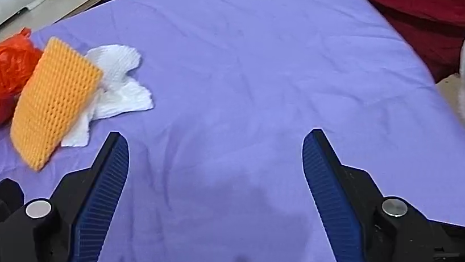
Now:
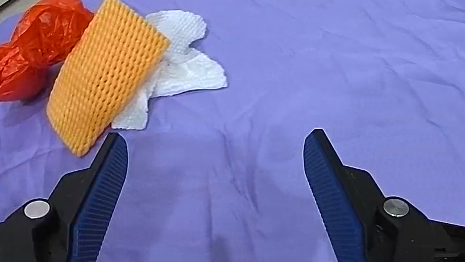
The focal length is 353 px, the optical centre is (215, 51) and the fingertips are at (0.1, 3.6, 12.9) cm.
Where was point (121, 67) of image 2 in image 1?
[65, 95]
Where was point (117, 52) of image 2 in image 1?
[61, 82]
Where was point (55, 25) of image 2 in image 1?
[12, 63]
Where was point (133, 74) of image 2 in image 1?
[74, 101]
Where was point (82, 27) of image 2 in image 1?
[33, 63]
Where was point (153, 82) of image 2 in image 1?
[93, 106]
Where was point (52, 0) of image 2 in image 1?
[8, 42]
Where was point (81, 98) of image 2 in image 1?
[35, 122]
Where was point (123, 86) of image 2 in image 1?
[67, 111]
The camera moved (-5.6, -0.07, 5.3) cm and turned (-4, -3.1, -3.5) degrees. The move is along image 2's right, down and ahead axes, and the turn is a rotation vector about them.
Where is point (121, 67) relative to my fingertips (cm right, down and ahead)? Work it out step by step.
Same point in image 1: (65, 95)
Lens distortion: too large to triangulate
Depth ≈ 28.5 cm
Right of the camera ≈ -7.8 cm
Down from the camera ≈ 1.3 cm
From the fingertips = (right, down, depth) - fingertips = (-7.8, 1.3, 28.5) - (0.1, 3.6, 12.9) = (-7.9, -2.3, 15.6) cm
Is that point where the fingertips would close? no
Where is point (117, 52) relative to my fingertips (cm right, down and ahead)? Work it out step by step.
Same point in image 1: (61, 82)
Lens distortion: too large to triangulate
Depth ≈ 28.4 cm
Right of the camera ≈ -8.1 cm
Down from the camera ≈ 0.1 cm
From the fingertips = (right, down, depth) - fingertips = (-8.1, 0.1, 28.4) - (0.1, 3.6, 12.9) = (-8.2, -3.5, 15.5) cm
Is that point where the fingertips would close? no
